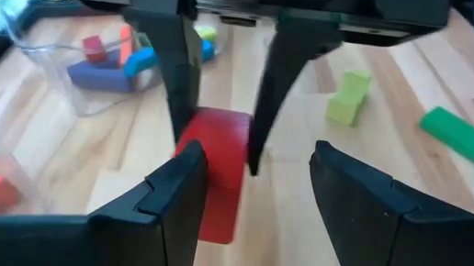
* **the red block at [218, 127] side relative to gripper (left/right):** Left.
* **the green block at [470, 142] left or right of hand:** Right.
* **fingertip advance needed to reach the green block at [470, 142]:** 6 in.
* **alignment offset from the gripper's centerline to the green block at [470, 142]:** Right: 9 in, down: 3 in.
